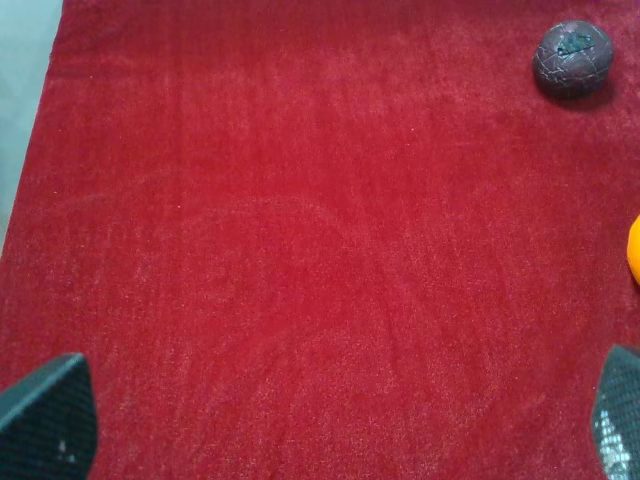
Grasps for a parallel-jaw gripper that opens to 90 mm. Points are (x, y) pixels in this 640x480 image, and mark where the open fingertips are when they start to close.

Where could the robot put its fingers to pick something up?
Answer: [[519, 69], [623, 75]]

